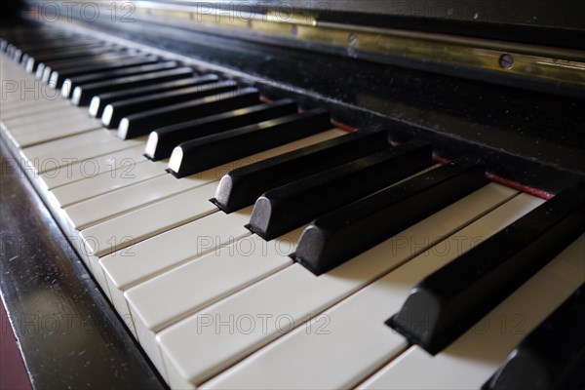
The range from the camera to the black key seen at <385, 214> is 25.9 cm.
From where the picture was taken, the ivory-colored key top seen at <170, 186> is about 30.8 cm away.
Relative to the camera, the spot at pixel <9, 302> sits at a depth of 26.7 cm.
The white key seen at <297, 298> is at a depth of 23.5 cm.
The image puts the spot at pixel <177, 252> at a depth of 26.0 cm.
Of the spot at pixel <191, 233> and the spot at pixel <424, 334>, the shallower in depth is the spot at pixel <424, 334>.
The 3D distance between the white key seen at <297, 298> and the black key seen at <385, 214> comes to 4.7 cm.
